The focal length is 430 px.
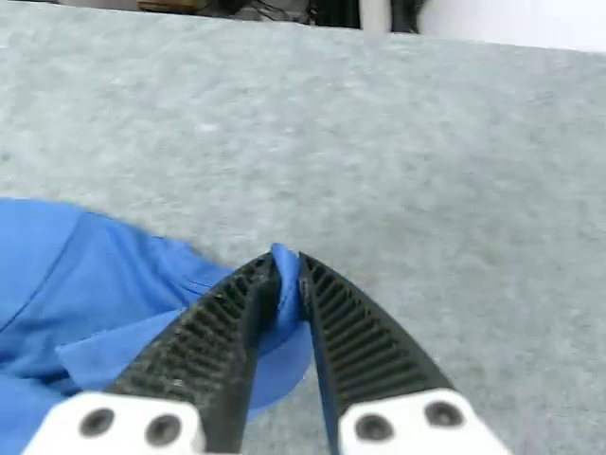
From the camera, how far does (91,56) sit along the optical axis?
0.371 m

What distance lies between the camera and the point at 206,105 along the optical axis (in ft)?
1.201

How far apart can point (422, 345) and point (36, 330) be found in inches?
10.72

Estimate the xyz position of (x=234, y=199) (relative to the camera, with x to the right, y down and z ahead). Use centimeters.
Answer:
(-5.1, -1.7, 34.5)

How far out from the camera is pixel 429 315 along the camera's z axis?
0.337m

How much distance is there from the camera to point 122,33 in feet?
1.242

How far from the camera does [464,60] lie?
40.8 centimetres

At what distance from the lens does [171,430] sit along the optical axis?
0.077 metres

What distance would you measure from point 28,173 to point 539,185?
424 millimetres

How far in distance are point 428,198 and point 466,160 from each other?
0.171 feet

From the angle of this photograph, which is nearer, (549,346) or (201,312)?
(201,312)

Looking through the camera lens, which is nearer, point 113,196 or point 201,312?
point 201,312

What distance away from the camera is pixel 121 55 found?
37.3 centimetres

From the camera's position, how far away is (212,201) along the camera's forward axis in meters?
0.343

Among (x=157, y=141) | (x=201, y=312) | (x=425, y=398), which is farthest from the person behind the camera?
(x=157, y=141)

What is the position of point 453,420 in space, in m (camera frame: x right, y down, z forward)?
(0.028, 0.036, 0.077)

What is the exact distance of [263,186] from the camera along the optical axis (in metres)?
0.350

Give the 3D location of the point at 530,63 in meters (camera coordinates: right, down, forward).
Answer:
(0.224, -0.151, 0.414)

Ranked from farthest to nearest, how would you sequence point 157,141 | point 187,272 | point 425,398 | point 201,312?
point 157,141 > point 187,272 > point 201,312 > point 425,398

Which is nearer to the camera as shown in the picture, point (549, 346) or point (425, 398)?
point (425, 398)

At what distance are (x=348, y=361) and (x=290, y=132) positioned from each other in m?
0.293

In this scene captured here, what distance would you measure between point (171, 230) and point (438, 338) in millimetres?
222

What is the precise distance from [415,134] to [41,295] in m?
0.319
